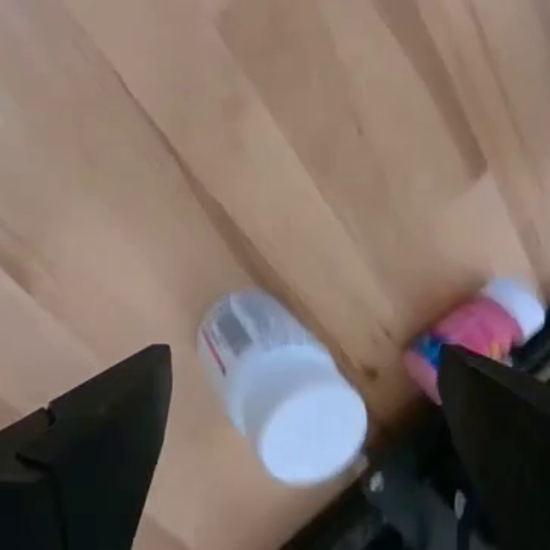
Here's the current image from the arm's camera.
The toppled pink-labelled bottle at (497,320) sideways from the fingers: how far? -> Right 122 millimetres
Is the white bottle at (295,407) less than 100 millimetres from the gripper's fingertips? Yes or no? -> Yes
I need the approach-axis distance from the fingertips to the toppled pink-labelled bottle at (497,320). -> ~159 millimetres
